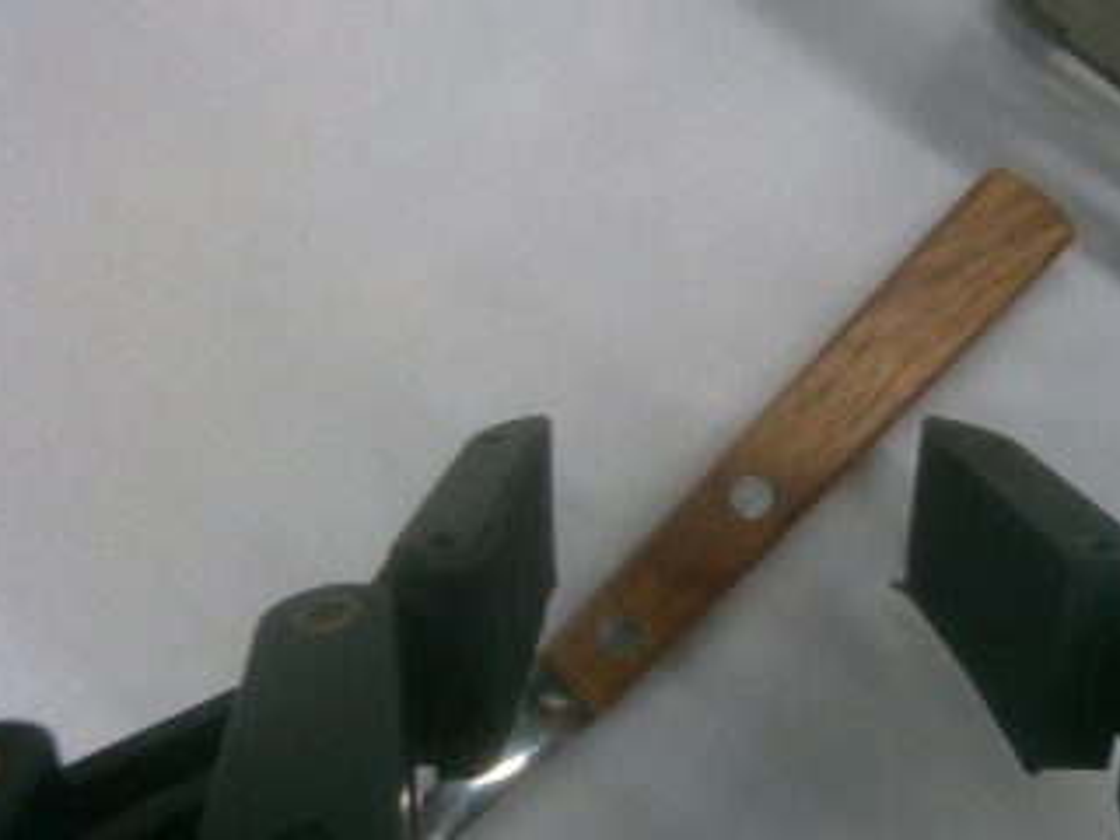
(1) Report the depth value at the wooden handle @ (834, 421).
Solution: Roughly 10.8cm.
(2) open gripper how much for the wooden handle @ (834, 421)?
Solution: Roughly 1.4cm.
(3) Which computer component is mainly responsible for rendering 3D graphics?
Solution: The graphics card (GPU)
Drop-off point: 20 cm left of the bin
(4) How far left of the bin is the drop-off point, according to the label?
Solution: The drop-off point is 20 cm left of the bin.
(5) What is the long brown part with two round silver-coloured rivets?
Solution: It is the wooden handle of a utensil.
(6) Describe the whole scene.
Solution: A wooden-handled utensil lies diagonally on a plain, pale surface, with its metal end partly hidden at the bottom. Dark gripper jaws reach in from the lower left and the right. Part of another dark object shows in the top right corner.
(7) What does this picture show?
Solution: A utensil with a wooden handle and a shiny metal end lies on a pale surface between the dark jaws of a gripper.
